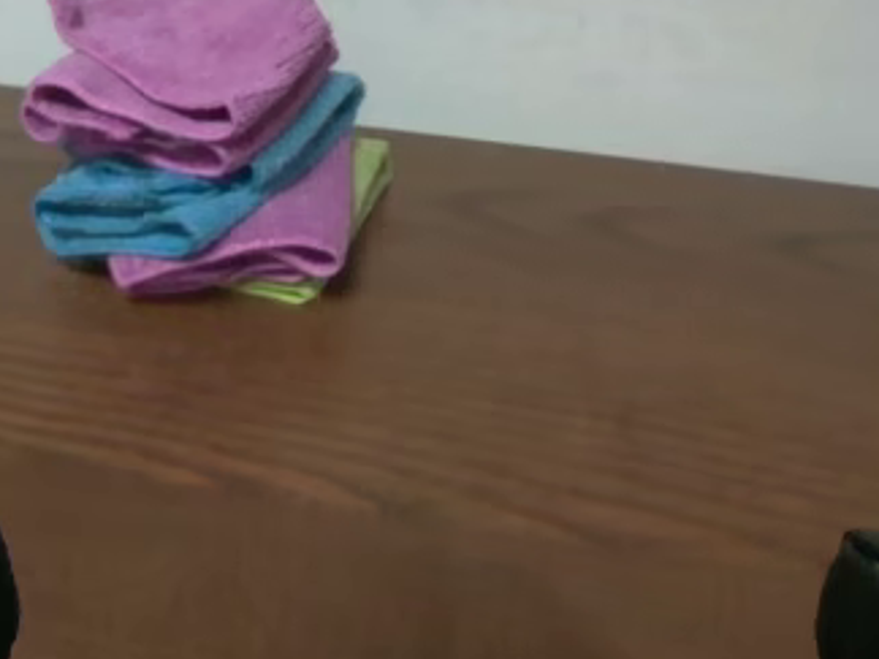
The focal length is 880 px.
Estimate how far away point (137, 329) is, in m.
0.411
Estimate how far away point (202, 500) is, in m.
0.324
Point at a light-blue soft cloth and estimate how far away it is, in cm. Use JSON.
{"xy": [118, 207], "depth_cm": 40.6}
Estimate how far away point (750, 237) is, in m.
0.528
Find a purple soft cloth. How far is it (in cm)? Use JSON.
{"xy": [286, 245], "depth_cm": 40.9}
